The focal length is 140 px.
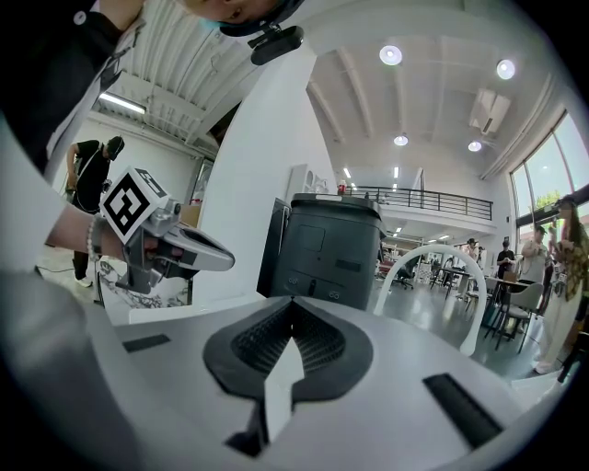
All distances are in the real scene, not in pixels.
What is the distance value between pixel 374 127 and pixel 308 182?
4.480m

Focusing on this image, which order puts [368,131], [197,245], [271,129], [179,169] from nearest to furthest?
[197,245] → [271,129] → [179,169] → [368,131]

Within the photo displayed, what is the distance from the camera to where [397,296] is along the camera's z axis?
238.2cm

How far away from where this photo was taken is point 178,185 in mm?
2902

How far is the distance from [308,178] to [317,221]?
58.50 inches

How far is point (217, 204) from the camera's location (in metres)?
0.512

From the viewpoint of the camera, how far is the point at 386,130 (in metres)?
3.811

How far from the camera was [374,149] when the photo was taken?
4.537m

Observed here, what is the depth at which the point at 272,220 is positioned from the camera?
106.4 cm

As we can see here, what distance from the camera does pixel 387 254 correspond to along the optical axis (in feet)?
13.766

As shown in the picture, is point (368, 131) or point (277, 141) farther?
point (368, 131)

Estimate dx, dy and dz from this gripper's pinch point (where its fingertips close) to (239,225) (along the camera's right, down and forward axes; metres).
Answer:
(-0.212, -0.076, 0.421)

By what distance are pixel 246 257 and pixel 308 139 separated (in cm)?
254.8

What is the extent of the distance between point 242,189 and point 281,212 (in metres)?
0.616

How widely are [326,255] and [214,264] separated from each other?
0.569m

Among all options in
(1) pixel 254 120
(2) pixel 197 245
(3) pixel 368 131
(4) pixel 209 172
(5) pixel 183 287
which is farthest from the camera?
(3) pixel 368 131

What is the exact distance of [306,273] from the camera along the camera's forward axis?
2.319ft

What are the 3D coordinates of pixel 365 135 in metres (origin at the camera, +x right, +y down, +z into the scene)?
(2.685, -3.652, 4.327)

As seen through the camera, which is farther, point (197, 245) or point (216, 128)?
point (216, 128)

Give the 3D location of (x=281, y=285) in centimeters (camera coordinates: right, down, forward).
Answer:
(-8.0, 31.0, 76.4)

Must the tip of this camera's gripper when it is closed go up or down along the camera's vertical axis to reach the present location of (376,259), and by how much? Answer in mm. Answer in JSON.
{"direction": "down", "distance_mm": 93}

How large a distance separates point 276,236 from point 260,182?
0.593m

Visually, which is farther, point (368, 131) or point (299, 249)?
point (368, 131)

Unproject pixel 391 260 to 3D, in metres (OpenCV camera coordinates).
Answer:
(3.187, 0.964, 4.008)

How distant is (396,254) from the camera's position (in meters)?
4.054

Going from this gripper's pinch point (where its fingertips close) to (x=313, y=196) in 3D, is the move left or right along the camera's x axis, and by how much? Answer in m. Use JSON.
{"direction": "right", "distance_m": 0.099}

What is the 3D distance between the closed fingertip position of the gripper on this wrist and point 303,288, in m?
0.643
